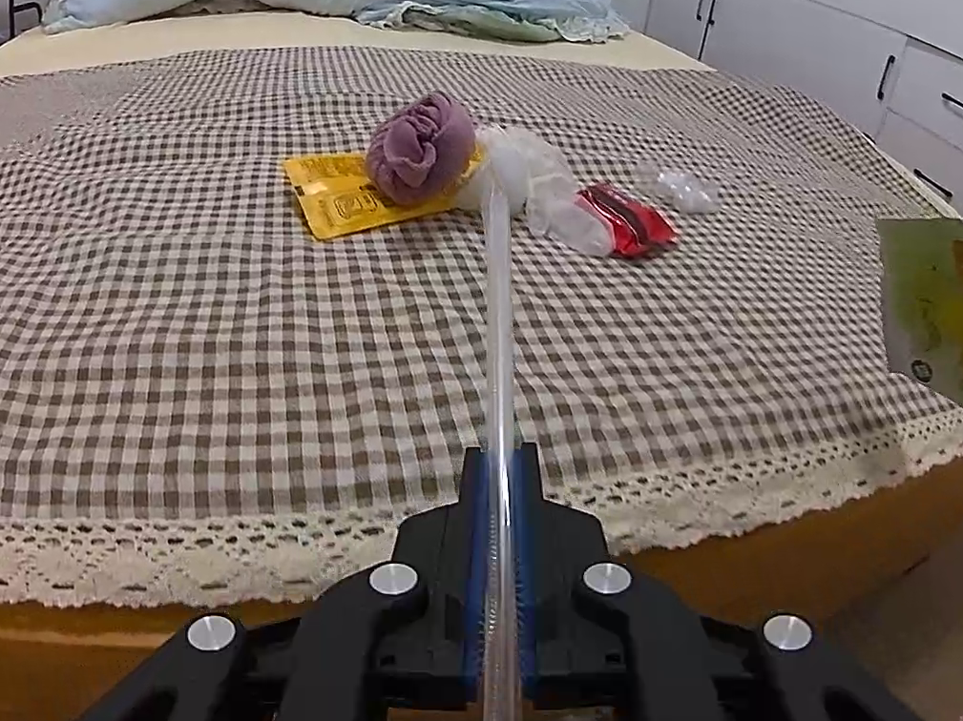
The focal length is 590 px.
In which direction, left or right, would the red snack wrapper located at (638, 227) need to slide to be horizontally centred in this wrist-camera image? left
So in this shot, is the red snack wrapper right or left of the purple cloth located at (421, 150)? right
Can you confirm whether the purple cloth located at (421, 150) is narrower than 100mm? yes
